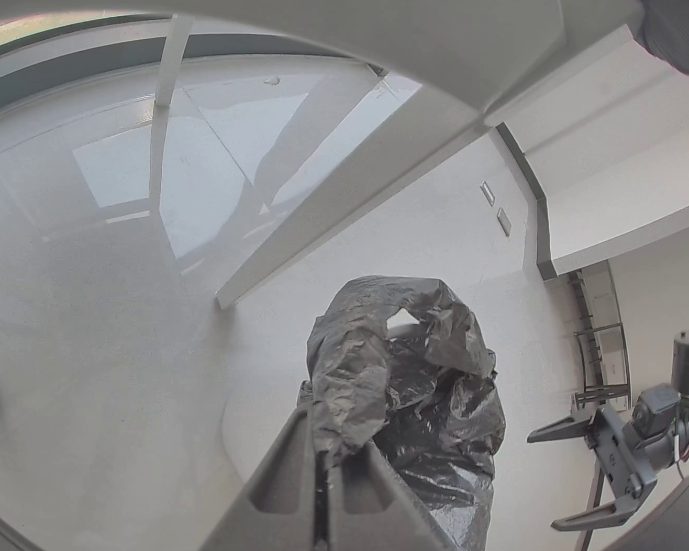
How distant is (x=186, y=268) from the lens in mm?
320

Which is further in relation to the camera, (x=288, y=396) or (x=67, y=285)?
(x=288, y=396)

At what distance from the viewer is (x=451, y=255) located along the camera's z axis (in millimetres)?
779

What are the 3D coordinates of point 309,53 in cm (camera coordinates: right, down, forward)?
(-8.8, -66.8, 66.4)

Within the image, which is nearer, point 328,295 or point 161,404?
point 161,404

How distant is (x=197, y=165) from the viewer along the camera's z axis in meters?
0.366

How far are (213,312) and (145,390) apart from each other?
0.428 ft

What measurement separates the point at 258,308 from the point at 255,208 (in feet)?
0.544

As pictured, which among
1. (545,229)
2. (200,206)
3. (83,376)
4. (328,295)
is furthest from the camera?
(545,229)

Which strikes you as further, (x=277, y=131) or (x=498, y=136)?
(x=498, y=136)

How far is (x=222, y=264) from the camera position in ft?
1.159

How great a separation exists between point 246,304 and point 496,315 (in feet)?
2.775

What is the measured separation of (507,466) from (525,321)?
24.02 inches

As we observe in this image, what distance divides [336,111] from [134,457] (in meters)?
0.802

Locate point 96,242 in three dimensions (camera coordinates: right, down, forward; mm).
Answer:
(-303, -40, 249)

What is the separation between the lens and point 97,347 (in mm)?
226

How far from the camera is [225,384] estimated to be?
1.029 ft

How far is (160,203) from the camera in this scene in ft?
1.033

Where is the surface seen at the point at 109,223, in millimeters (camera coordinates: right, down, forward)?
(-296, -66, 264)

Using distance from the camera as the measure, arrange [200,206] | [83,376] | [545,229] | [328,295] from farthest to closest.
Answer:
[545,229] → [328,295] → [200,206] → [83,376]

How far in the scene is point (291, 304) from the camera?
0.413 m

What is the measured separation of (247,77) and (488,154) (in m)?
1.551

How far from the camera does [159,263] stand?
0.978ft
